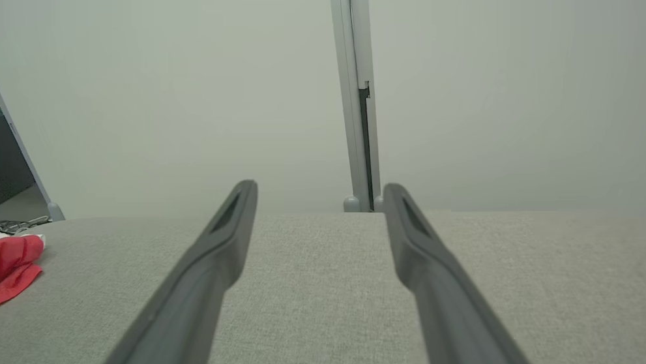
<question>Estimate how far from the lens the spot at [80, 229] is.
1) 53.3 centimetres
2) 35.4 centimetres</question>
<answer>1</answer>
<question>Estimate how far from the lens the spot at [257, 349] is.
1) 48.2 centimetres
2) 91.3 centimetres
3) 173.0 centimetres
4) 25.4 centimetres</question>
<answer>4</answer>
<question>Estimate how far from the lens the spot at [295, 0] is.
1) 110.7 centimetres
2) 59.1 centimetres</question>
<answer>2</answer>
